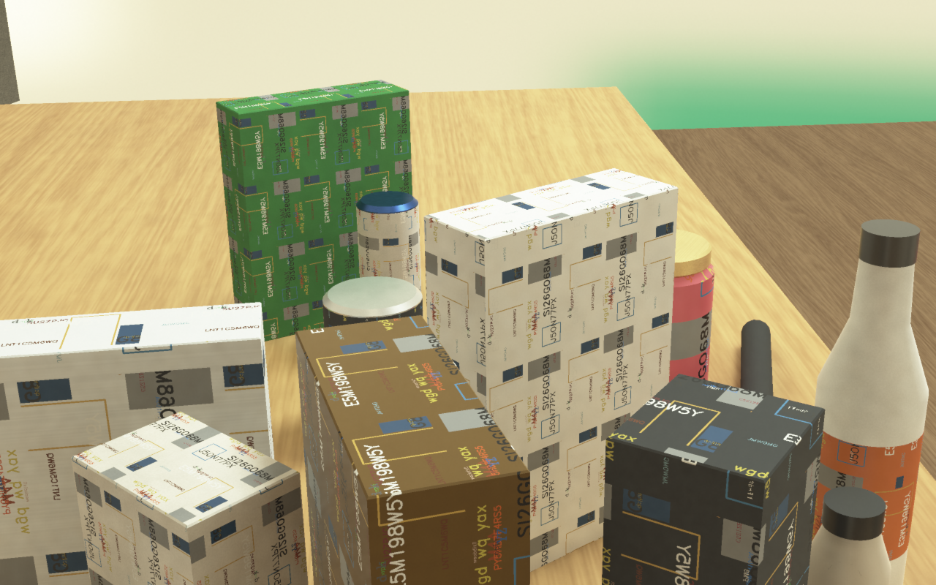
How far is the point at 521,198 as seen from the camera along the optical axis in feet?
2.40

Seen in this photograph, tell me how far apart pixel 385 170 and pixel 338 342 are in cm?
53.6

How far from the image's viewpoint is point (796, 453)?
19.92 inches

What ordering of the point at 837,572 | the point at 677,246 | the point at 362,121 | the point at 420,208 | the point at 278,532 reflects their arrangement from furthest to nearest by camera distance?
the point at 420,208 → the point at 362,121 → the point at 677,246 → the point at 837,572 → the point at 278,532

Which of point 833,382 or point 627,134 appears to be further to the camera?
point 627,134

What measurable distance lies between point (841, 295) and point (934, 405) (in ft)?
2.26

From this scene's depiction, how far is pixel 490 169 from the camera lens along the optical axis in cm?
161.2

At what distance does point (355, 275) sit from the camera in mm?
1129

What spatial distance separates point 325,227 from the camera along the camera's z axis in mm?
1098

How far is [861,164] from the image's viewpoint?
4715mm

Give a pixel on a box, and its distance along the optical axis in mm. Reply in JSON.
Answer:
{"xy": [559, 327], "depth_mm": 718}

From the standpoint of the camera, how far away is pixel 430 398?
0.54 m

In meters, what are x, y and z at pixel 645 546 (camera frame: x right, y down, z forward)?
(0.074, 0.107, 0.517)

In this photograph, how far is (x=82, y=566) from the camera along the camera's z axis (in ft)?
2.36

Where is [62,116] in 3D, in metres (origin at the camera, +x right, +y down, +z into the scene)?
(-0.636, -0.276, 1.929)

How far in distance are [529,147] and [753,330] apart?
723 mm

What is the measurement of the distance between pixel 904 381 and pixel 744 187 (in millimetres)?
3900

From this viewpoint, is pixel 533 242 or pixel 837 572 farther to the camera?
pixel 533 242
